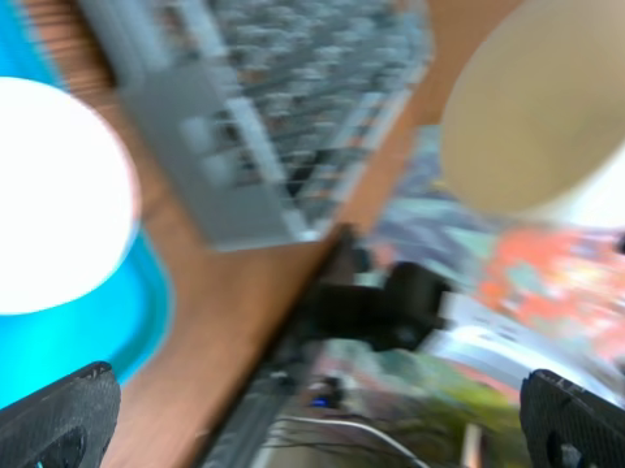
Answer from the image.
Of point column 546, row 442 and point column 137, row 356, which is a longer way from the camera?
A. point column 137, row 356
B. point column 546, row 442

A. point column 137, row 356

Tell which is farther away: point column 267, row 24 or point column 589, row 399.
A. point column 589, row 399
B. point column 267, row 24

B. point column 267, row 24

Does the camera see point column 396, row 20 from a shorter distance than point column 60, row 342?
A. Yes
B. No

B. No

Tell me the distance from the camera to point column 448, row 235.
A. 1.698 meters
B. 0.944 meters
C. 3.053 meters
D. 5.488 meters

B. 0.944 meters

Estimate the real-world distance between point column 589, row 399 and point column 137, row 356.
A. 0.309 meters
B. 0.644 meters
C. 0.148 meters
D. 1.342 meters

A. 0.309 meters

In three-dimensional space, how far apart are point column 267, row 24 and point column 396, row 20?
A. 0.052 meters
B. 0.092 meters
C. 0.160 meters
D. 0.279 meters

D. 0.279 meters

Distance of point column 60, row 342 relative to point column 546, row 442?
A. 0.288 meters
B. 0.495 meters

A. 0.288 meters

